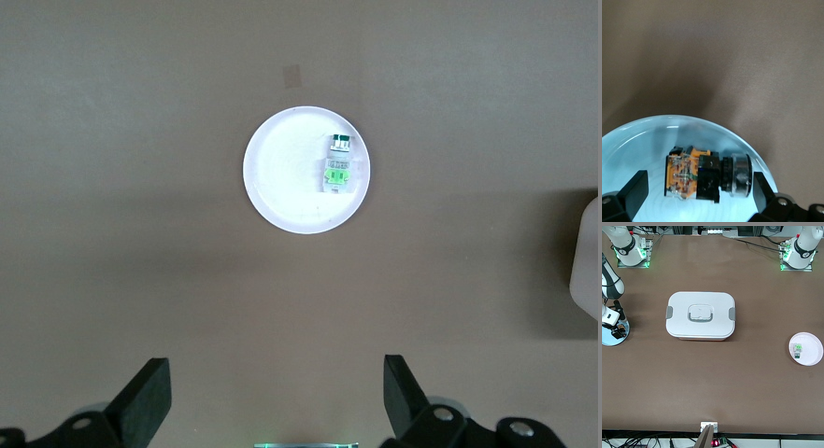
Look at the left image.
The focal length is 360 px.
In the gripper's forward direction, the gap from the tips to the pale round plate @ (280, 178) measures 15 in.
